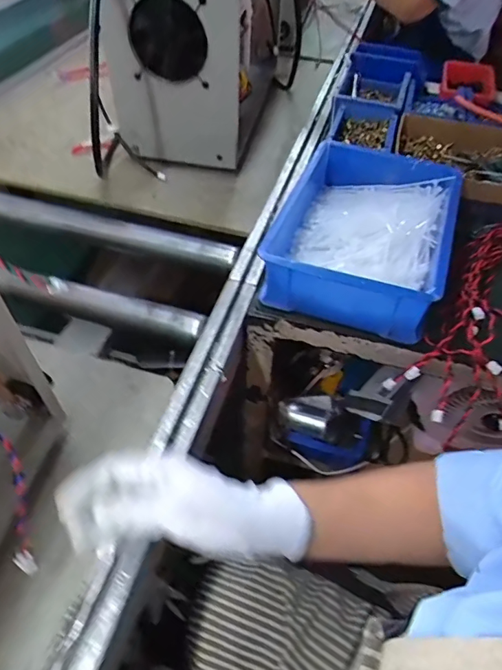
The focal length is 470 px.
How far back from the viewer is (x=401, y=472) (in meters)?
0.40

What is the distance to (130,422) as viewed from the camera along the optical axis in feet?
1.63

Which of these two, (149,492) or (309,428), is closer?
(149,492)

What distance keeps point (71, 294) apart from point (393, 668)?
0.53 m

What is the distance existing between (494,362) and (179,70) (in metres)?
0.60

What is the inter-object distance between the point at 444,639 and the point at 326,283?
0.35 m

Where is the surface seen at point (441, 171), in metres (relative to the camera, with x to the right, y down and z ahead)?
(0.271, -0.233, 0.665)

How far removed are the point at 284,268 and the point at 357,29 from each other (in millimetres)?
1161

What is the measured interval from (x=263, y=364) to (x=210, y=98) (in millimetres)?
420

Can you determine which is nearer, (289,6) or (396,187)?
(396,187)

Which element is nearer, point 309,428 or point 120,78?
point 120,78

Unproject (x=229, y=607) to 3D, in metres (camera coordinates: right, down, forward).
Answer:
(-0.025, 0.319, 0.546)

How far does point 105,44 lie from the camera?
0.69 m

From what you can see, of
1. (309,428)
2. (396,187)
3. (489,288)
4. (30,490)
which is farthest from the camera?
(309,428)

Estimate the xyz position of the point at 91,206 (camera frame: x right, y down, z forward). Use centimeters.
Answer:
(-26.1, -21.0, 76.0)

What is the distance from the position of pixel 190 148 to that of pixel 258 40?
45.9cm

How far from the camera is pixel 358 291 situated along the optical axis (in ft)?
1.68

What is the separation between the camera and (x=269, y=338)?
0.61 metres

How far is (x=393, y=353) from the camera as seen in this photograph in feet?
1.88

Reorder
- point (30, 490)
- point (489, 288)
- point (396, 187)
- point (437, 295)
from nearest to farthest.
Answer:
1. point (30, 490)
2. point (437, 295)
3. point (489, 288)
4. point (396, 187)

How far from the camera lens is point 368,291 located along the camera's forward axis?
0.50 metres

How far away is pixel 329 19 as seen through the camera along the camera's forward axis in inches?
51.42

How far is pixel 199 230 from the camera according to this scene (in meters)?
0.71
